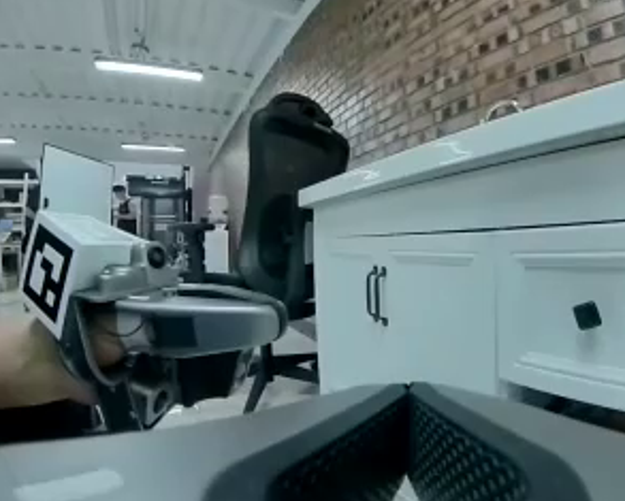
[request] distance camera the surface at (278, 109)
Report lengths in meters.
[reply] 1.087
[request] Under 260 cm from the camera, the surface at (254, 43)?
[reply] No.
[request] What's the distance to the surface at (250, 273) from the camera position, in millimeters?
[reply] 1092
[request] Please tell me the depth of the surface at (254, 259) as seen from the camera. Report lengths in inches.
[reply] 43.3
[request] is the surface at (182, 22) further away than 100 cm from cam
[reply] Yes.
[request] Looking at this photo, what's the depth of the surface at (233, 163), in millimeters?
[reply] 4272
